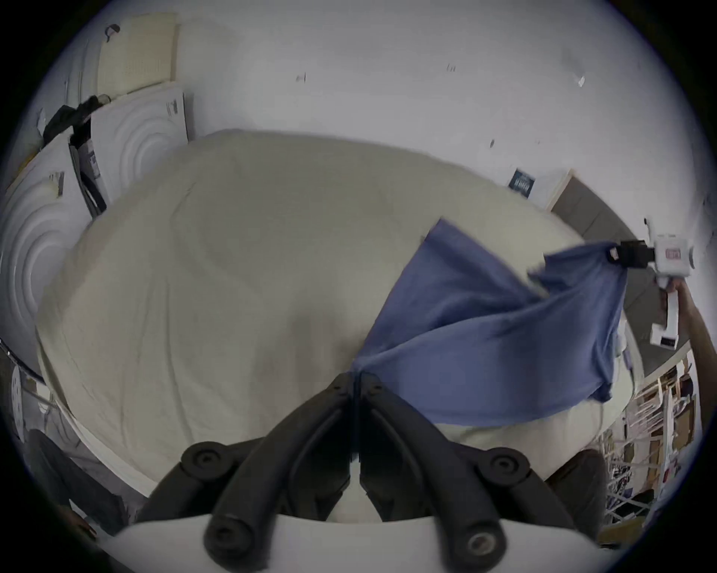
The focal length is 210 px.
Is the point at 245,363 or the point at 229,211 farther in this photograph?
the point at 229,211

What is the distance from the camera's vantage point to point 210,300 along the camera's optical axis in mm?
217

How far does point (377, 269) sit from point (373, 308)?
6.4 centimetres

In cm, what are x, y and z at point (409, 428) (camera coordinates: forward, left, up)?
(6.2, -1.7, -4.9)

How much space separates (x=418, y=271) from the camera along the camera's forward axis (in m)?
0.28

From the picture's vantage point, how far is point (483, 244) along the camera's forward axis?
40.5 cm

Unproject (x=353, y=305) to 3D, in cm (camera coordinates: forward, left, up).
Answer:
(25.2, 0.7, -2.2)

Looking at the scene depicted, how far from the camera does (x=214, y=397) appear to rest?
15.8 cm

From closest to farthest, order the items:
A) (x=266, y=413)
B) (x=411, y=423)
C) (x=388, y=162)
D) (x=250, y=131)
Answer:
(x=411, y=423) < (x=266, y=413) < (x=388, y=162) < (x=250, y=131)

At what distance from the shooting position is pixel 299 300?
0.24 m

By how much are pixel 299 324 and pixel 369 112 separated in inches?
39.15

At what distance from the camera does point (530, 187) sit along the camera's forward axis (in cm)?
91.6

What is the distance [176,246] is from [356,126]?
0.92 metres

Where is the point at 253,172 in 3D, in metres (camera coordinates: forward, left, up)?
(0.428, 0.258, 0.281)

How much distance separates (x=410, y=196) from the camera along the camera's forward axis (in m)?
0.47

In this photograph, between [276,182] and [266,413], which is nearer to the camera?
[266,413]

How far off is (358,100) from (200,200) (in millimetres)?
821

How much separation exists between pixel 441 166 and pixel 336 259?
78.1 cm

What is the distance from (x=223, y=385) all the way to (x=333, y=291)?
0.545 ft

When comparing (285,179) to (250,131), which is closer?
(285,179)

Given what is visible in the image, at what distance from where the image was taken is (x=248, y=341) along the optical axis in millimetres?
202

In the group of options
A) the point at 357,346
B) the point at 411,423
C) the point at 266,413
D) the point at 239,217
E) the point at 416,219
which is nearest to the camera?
the point at 411,423

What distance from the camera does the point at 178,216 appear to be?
295mm
